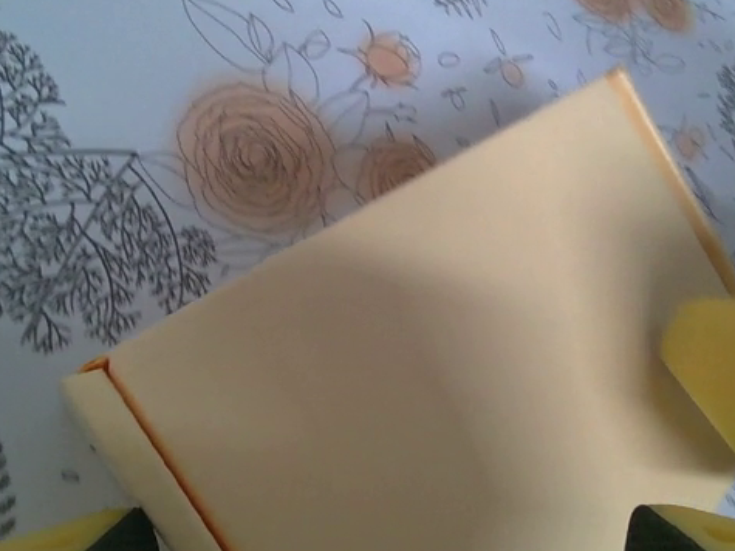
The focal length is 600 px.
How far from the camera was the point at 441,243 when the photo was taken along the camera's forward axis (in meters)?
0.12

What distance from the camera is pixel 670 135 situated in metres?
0.24

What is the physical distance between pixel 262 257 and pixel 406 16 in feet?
0.31

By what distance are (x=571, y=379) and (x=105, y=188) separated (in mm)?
110

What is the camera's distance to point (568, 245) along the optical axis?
0.450 feet

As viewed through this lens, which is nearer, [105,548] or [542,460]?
[105,548]

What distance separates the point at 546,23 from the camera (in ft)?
0.72

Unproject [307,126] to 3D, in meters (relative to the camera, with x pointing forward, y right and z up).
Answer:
(0.162, -0.016, 0.039)

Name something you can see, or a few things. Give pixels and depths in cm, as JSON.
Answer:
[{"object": "box", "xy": [421, 407], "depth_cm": 11.1}]

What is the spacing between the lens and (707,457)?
14.5 centimetres

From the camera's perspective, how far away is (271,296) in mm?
103

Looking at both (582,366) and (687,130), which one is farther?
(687,130)

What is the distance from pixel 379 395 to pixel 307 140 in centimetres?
8.0

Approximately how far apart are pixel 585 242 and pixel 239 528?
9.8 centimetres

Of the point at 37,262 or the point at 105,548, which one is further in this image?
the point at 37,262

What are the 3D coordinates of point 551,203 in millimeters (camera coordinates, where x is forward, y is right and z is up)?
(138, 42, 16)

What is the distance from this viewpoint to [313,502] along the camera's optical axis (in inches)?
3.86

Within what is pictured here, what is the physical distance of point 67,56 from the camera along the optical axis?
0.14 metres
